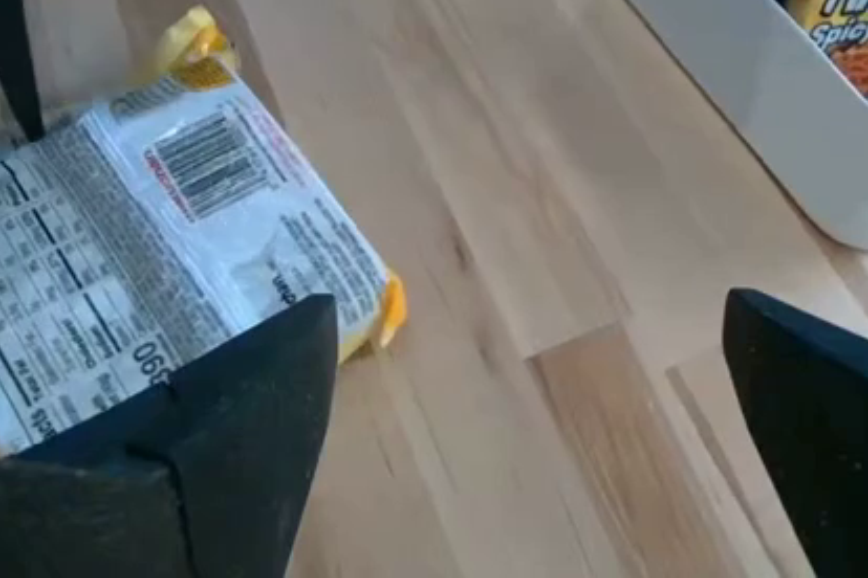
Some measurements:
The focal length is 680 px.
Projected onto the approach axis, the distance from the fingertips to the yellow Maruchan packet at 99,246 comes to seven centimetres.
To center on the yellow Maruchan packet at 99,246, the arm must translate left.
